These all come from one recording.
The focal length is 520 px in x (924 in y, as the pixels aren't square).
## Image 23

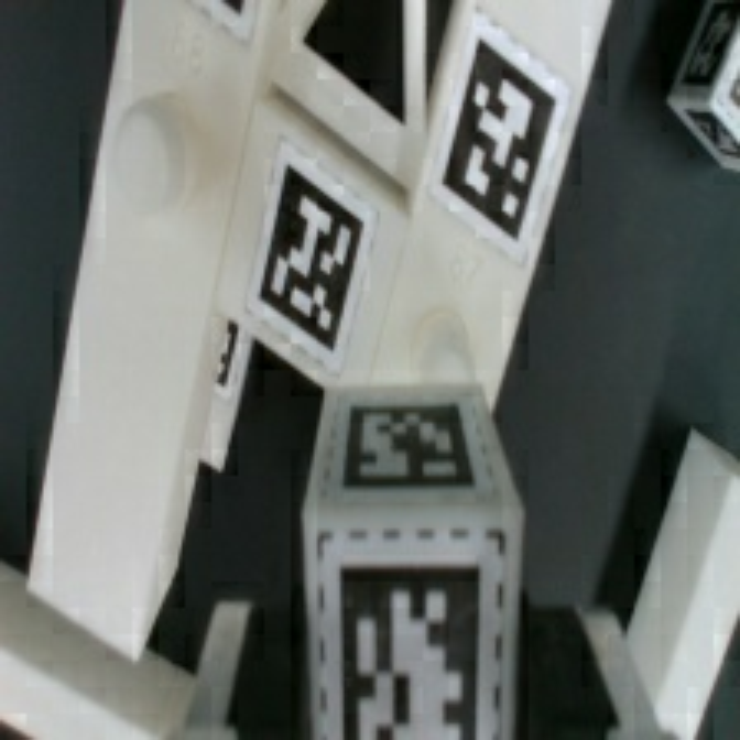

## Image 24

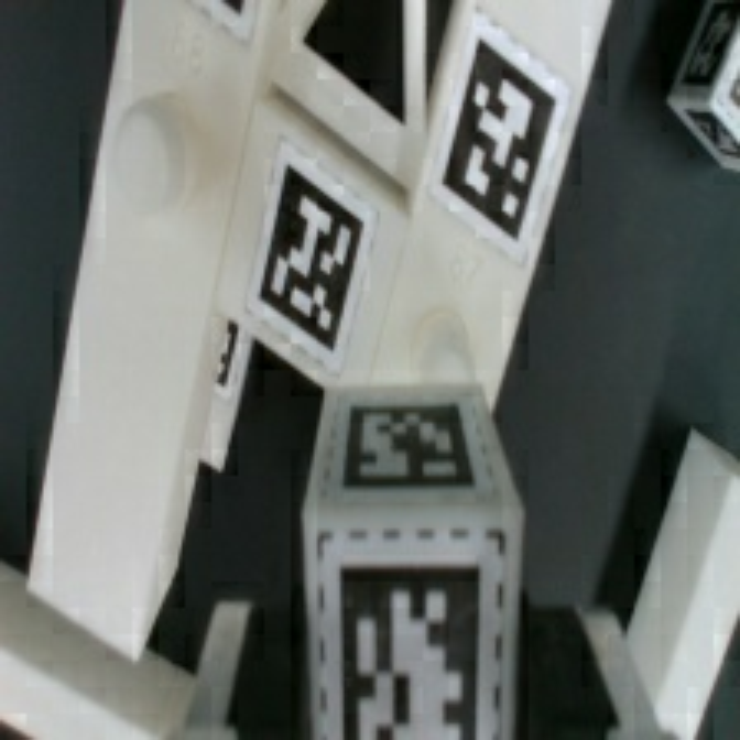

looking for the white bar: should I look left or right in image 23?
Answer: right
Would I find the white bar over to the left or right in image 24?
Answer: right
